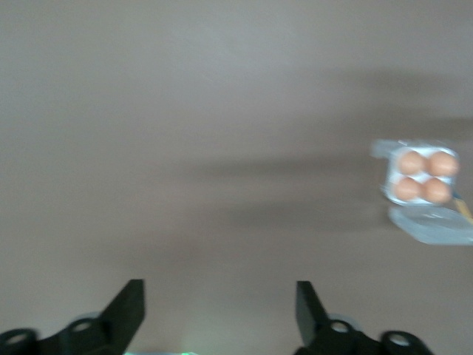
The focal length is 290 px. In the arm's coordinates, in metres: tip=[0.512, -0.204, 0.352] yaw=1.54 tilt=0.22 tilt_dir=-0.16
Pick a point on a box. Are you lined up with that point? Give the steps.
Box: pixel (421, 178)
Spot straight below the gripper: (238, 156)
Gap right in the image: about 0.305 m
Gap up in the image: about -0.035 m
Image right, in the arm's axes = (cos(yaw), sin(yaw)) = (cos(1.54), sin(1.54)) = (0.031, 1.000)
Image up, in the arm's axes = (-sin(yaw), cos(yaw)) = (-1.000, 0.031)
Move = gap right * image right + gap up * image up = 0.305 * (0.031, 1.000) + (-0.035) * (-1.000, 0.031) = (0.044, 0.304) m
Goal = tip + move = (0.512, -0.204) + (0.044, 0.304) = (0.556, 0.100) m
Length of the move = sqrt(0.044^2 + 0.304^2) = 0.307 m
Lined up (within 0.02 m)? 0.307 >= 0.02, so no
